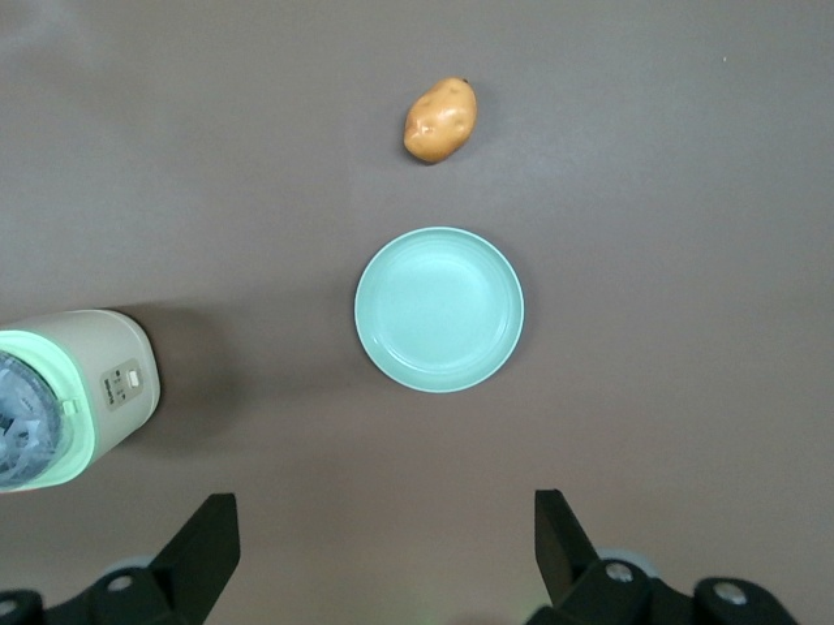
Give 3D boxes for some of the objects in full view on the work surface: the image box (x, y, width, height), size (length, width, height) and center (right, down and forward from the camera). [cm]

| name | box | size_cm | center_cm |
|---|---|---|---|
| yellow potato | [404, 77, 73, 86] | [8.8, 6.5, 5.1] | [2.7, -20.8, 55.1] |
| turquoise plate | [354, 227, 170, 166] | [19.4, 19.3, 1.9] | [2.7, -0.2, 60.6] |

